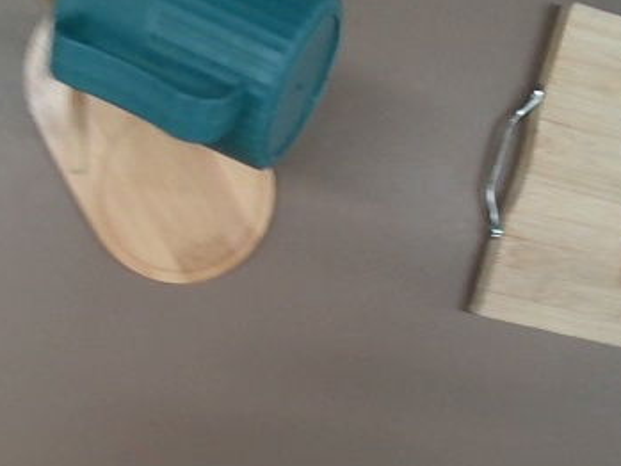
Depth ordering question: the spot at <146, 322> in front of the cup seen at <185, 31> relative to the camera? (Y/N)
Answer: N
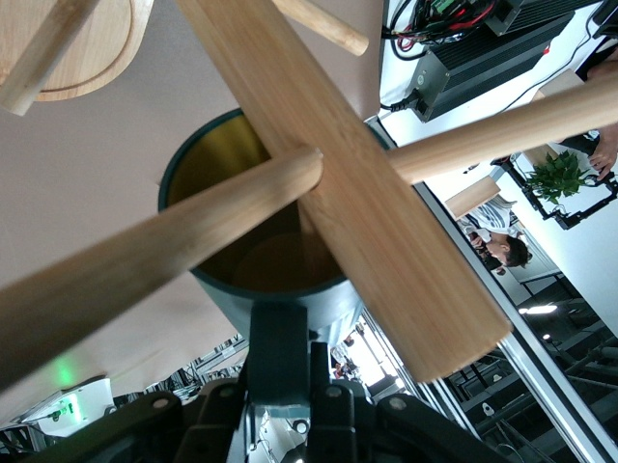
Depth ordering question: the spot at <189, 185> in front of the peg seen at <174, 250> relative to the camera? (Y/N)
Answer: N
